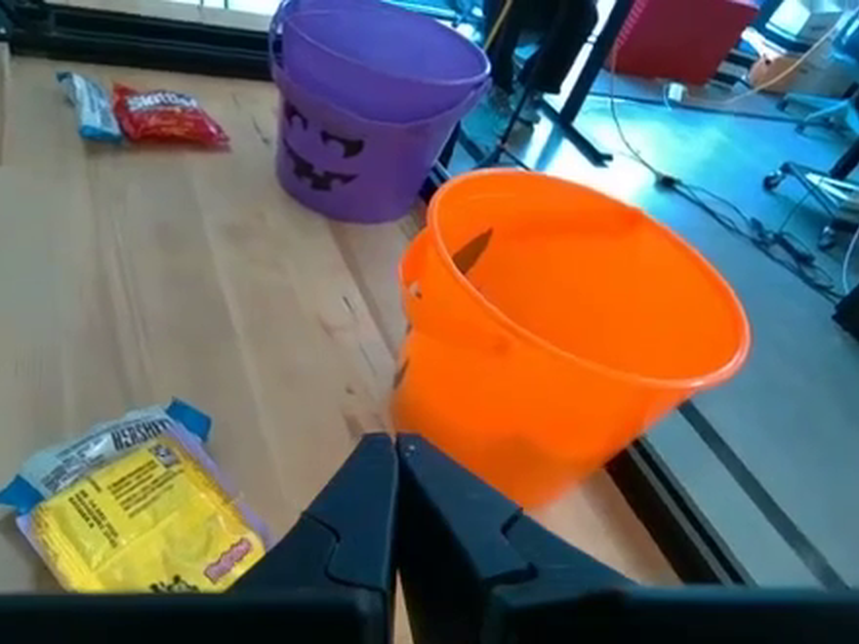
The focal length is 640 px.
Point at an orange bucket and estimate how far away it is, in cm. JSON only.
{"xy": [576, 315], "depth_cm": 35.3}
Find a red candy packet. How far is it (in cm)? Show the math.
Location: (161, 116)
Edge pixels: (116, 111), (219, 125)
Apparent size = √((219 − 116)² + (125 − 111)²) = 104 px
True size ≈ 7.7 cm
Distance from the camera = focal length × true size ÷ apparent size = 640 × 7.7 ÷ 104 = 47.4 cm
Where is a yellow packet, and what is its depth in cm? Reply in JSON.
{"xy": [143, 527], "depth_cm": 23.9}
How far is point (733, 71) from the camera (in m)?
4.082
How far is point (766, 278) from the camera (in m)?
2.480
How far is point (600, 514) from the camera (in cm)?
32.9
